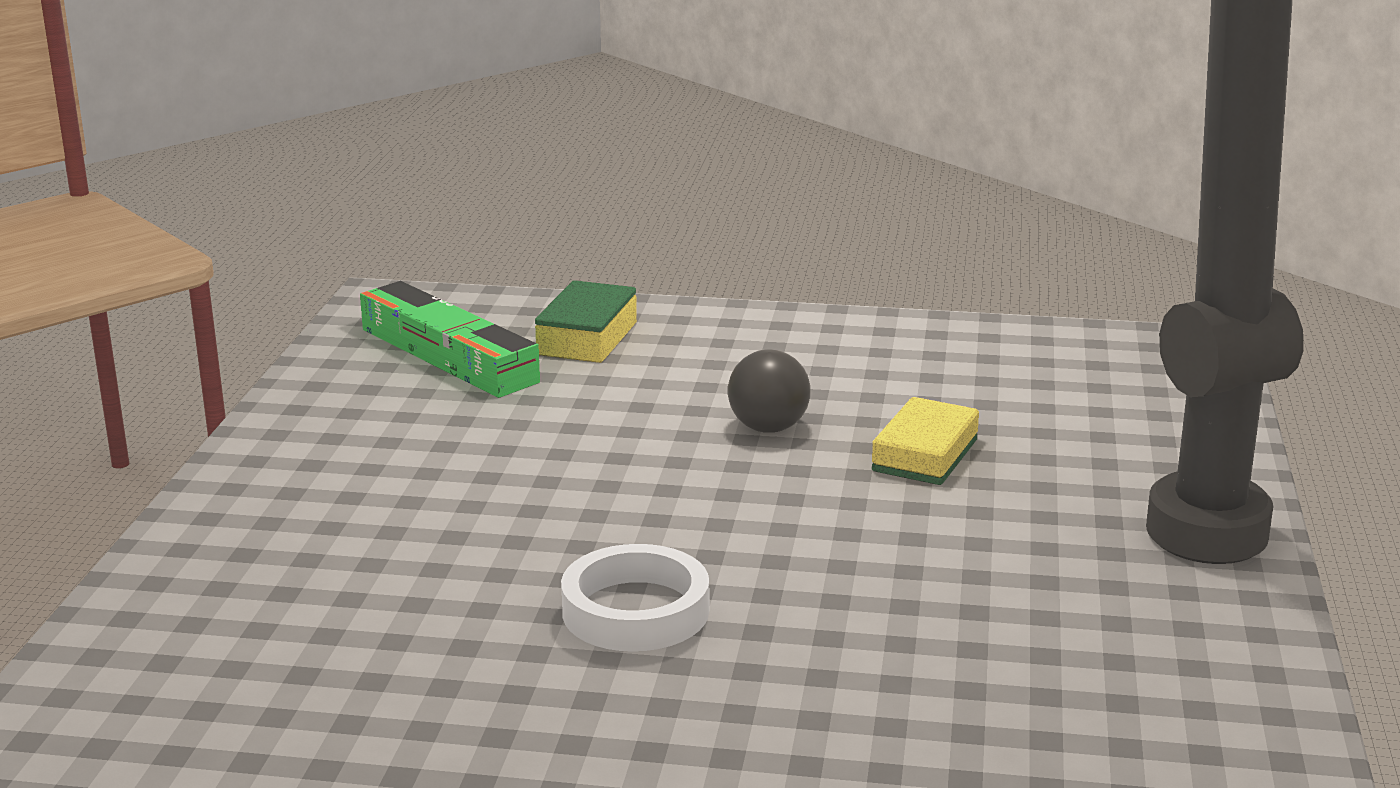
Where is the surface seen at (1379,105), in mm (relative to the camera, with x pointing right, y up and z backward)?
(1267, 538, -3530)

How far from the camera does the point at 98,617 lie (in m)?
1.28

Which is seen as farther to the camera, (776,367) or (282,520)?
(776,367)

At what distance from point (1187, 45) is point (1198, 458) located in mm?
2683

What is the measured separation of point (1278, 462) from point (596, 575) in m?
0.56

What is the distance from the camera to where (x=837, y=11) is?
4.57 m

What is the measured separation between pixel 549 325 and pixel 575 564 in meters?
0.40

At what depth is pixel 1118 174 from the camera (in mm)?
4048

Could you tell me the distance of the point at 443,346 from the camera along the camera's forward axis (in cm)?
162.8

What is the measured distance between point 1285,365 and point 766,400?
40.0 centimetres

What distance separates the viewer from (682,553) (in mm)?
1304

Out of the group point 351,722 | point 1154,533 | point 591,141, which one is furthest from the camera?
point 591,141

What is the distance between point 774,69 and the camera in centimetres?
480.1

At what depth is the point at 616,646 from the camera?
48.71 inches

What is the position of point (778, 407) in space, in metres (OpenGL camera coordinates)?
(0.062, -0.011, -1.490)

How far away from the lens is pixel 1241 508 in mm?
1336

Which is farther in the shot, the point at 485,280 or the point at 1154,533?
the point at 485,280
